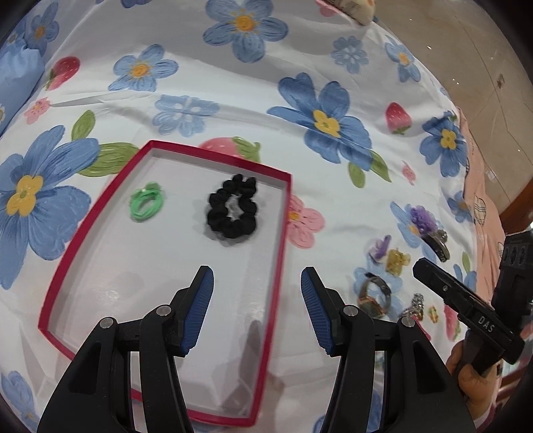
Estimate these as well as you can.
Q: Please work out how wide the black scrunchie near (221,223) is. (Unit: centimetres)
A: 5.1 centimetres
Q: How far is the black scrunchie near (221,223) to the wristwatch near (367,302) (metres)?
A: 0.199 metres
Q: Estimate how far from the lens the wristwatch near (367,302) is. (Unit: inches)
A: 8.3 inches
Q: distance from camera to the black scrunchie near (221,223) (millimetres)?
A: 213 millimetres
